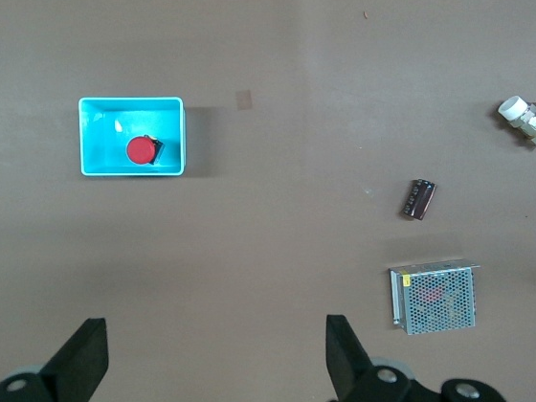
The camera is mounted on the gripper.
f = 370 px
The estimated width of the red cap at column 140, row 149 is 4.0 centimeters.
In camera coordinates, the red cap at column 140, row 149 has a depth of 51.5 centimeters.
